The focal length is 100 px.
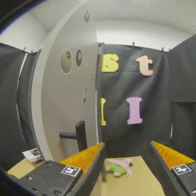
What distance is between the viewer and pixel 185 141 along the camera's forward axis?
1.929ft

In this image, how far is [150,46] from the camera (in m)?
0.953

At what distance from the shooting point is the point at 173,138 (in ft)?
2.469

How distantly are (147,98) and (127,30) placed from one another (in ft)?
3.611

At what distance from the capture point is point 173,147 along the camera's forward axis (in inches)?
28.19

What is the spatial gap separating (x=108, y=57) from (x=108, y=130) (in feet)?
2.786

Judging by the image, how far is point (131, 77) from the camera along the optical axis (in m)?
0.935

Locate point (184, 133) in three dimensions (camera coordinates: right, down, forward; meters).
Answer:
(0.764, 0.372, 0.620)

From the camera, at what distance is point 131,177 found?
0.434 metres

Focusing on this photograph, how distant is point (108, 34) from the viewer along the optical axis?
107.8 cm

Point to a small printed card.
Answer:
[32, 155]

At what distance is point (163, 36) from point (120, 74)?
988 mm

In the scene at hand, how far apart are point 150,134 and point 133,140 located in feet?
0.610

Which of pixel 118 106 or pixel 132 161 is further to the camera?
pixel 118 106

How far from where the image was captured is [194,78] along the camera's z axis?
1.721 feet

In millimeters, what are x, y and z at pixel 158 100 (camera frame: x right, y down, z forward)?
(587, 18, 878)

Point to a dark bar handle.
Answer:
(76, 135)

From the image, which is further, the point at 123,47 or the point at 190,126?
the point at 123,47

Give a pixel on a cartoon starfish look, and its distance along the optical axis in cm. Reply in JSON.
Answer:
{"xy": [119, 167], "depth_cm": 49.9}

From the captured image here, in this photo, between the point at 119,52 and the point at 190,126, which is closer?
the point at 190,126
